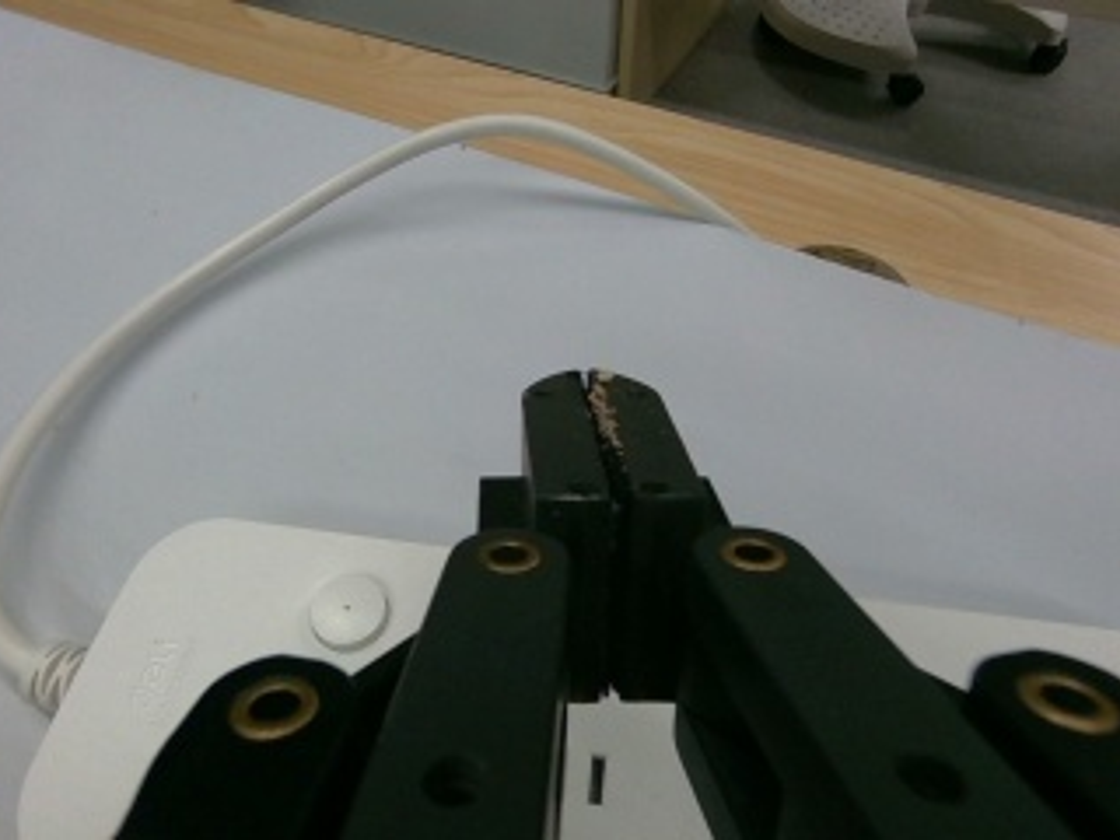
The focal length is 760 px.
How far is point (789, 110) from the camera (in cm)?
154.0
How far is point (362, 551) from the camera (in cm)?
15.2
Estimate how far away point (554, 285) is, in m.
0.249
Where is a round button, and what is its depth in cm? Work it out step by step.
Position in the image: (351, 610)
Edge pixels: (309, 612), (386, 612)
Size in pixels = 386 - 309 = 77 px
True size ≈ 1.5 cm
Distance from the camera = focal length * true size / size in pixels = 760 * 1.5 / 77 = 14.8 cm
